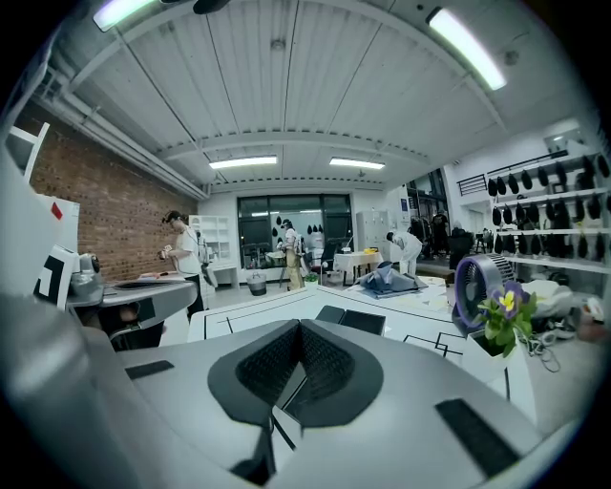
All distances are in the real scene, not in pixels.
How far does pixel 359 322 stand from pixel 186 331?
1891mm

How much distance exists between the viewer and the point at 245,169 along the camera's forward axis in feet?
10.103

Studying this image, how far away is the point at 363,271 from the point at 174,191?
4.456 metres

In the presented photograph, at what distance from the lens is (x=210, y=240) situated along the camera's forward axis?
10.485 ft

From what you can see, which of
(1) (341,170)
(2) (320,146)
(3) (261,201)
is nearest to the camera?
(2) (320,146)

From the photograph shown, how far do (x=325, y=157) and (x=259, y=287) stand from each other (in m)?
3.174

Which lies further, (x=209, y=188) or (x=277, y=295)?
(x=209, y=188)

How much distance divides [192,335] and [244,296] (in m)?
2.895

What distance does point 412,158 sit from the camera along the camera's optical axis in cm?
245.5

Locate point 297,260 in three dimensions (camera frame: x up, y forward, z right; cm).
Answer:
(-26.7, 313.2, -10.7)

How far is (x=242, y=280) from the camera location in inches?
149.96

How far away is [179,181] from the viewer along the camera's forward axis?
2.237m

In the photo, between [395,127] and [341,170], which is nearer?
[395,127]

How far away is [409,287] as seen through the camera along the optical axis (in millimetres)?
796

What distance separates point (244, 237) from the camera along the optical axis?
159.25 inches

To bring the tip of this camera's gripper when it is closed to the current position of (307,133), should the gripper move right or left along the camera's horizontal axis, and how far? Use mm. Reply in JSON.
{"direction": "right", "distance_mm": 103}

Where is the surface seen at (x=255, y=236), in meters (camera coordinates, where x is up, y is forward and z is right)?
(0.343, 4.114, -1.374)

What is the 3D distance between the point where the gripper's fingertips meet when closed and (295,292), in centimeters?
58.4

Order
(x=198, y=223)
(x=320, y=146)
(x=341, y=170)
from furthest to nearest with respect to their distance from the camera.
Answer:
(x=341, y=170) > (x=198, y=223) > (x=320, y=146)

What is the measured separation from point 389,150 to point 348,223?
8.108ft

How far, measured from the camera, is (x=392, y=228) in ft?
13.549

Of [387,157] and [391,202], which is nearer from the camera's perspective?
[387,157]

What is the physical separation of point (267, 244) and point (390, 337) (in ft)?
13.479

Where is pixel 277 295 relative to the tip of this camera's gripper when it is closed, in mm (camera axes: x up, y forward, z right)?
(-162, 524, -106)

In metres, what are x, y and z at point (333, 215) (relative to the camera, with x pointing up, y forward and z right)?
(1.028, 4.418, 0.987)

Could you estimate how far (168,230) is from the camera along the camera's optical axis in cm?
231.9

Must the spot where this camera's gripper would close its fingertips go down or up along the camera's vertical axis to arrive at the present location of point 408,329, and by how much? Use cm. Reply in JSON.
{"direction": "down", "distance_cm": 14.8}
